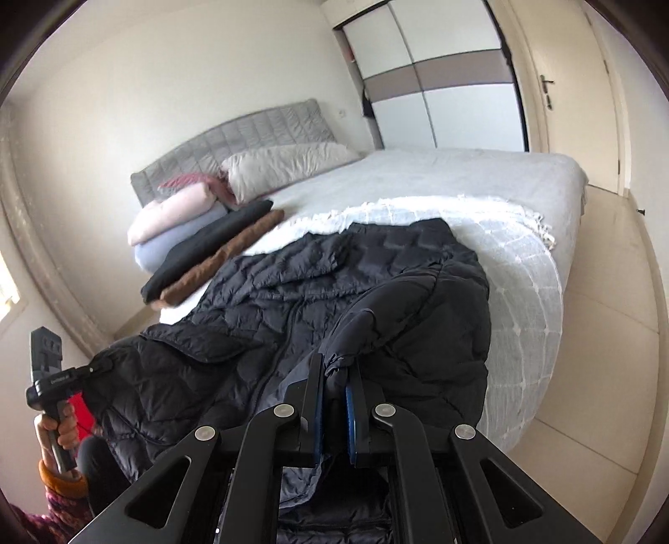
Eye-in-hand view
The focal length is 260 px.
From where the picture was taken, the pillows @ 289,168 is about 146.3 centimetres away.
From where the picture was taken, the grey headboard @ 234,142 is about 156.3 centimetres away.
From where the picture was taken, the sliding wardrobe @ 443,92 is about 152.7 centimetres away.
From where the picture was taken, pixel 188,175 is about 119.4 centimetres away.
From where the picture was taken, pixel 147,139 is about 119.2 centimetres away.
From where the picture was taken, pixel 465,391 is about 15.2 centimetres away.
